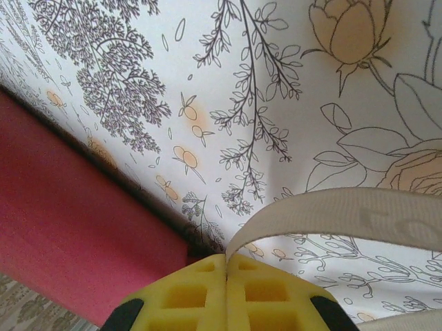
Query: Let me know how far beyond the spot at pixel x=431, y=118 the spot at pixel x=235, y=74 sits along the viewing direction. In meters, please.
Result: 0.024 metres
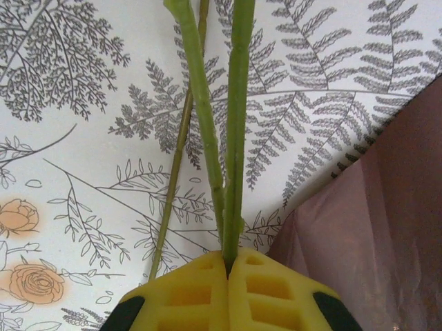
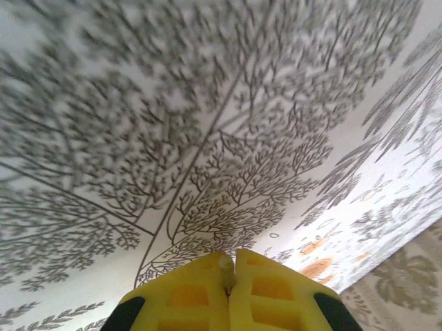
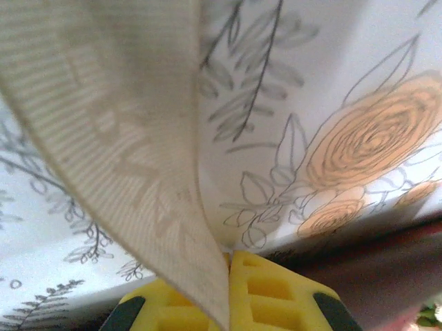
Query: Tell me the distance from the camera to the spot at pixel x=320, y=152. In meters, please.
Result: 0.066 metres
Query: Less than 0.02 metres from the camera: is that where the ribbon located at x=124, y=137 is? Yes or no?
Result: No
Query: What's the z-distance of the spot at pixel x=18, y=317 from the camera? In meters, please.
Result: 0.087 metres
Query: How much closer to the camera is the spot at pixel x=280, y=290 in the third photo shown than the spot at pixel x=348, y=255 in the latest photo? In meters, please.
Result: 0.055 metres
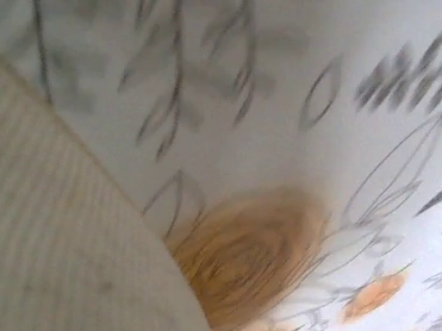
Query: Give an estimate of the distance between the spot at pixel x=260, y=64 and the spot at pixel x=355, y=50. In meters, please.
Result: 0.014 metres
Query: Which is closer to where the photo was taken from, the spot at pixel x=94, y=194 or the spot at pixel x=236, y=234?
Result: The spot at pixel x=94, y=194
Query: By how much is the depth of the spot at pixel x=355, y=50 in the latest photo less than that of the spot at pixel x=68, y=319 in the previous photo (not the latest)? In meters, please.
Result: 0.042 metres
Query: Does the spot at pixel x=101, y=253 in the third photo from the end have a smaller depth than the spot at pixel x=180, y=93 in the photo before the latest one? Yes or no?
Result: No
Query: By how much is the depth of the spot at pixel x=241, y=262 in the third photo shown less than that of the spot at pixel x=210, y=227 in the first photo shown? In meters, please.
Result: 0.093 metres
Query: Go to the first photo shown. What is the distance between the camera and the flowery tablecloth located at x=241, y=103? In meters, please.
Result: 0.094 metres
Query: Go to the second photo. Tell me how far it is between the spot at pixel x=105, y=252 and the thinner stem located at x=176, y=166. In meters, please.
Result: 0.059 metres
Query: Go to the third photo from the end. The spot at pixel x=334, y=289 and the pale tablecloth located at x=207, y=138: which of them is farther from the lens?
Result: The spot at pixel x=334, y=289
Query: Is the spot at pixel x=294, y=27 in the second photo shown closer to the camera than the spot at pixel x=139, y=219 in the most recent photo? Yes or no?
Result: No
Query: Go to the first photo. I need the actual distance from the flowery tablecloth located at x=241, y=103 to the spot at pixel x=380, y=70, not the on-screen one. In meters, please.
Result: 0.043 metres
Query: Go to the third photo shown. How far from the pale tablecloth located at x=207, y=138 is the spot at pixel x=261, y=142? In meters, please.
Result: 0.015 metres
